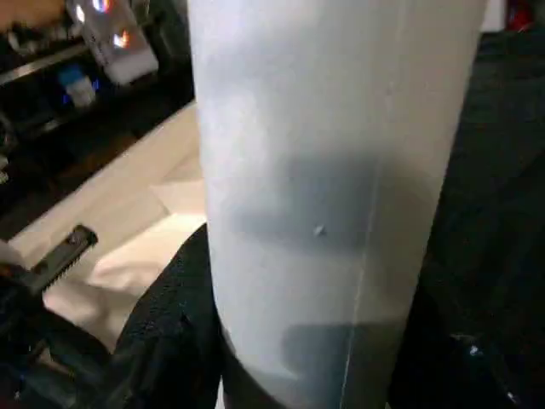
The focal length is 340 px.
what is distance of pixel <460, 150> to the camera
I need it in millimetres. Close to 282 millimetres.
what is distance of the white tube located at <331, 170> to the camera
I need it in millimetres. Close to 49 millimetres.
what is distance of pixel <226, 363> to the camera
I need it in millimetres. Close to 75 millimetres.
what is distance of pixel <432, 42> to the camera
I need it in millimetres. Close to 43 millimetres.
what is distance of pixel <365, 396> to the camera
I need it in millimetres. Close to 73 millimetres.
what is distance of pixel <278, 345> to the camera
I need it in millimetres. Close to 64 millimetres.
